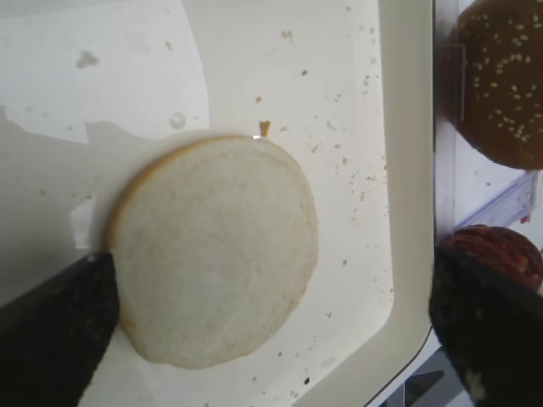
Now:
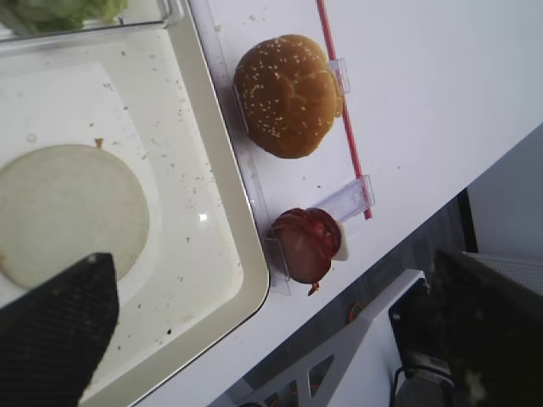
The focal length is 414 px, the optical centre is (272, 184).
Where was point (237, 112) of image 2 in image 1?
[453, 89]
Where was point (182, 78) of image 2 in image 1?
[379, 25]
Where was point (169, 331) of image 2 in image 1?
[306, 381]
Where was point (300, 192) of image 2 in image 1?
[468, 192]
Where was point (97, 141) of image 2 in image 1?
[262, 125]
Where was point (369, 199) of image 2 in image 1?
[534, 201]
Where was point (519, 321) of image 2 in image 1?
on the gripper
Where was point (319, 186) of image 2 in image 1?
[488, 184]
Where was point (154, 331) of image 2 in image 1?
[292, 382]
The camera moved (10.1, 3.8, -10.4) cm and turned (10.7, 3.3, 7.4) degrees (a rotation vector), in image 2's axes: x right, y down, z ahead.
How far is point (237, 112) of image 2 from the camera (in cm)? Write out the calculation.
Match in image 1: (453, 89)
Lens distortion: small
Without the rotation = (453, 89) rotated by (-10.7, -3.3, -7.4) degrees = (412, 149)
Shift in x = 412 − 237 = 175 px
Pixels from centre = 412 − 272 = 140 px
Depth = (focal length × move right − pixels from centre × move ahead) ÷ shift = (414 × 10.1 − 140 × (-10.4)) ÷ 175 = (4181.4 − (-1456)) ÷ 175 = 5637.4 ÷ 175 = 32.2 cm
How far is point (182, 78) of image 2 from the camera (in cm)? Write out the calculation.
Match in image 1: (379, 25)
Lens distortion: small
Without the rotation = (379, 25) rotated by (-10.7, -3.3, -7.4) degrees = (334, 100)
Shift in x = 334 − 182 = 152 px
Pixels from centre = 334 − 272 = 62 px
Depth = (focal length × move right − pixels from centre × move ahead) ÷ shift = (414 × 10.1 − 62 × (-10.4)) ÷ 152 = (4181.4 − (-644.8)) ÷ 152 = 4826.2 ÷ 152 = 31.8 cm
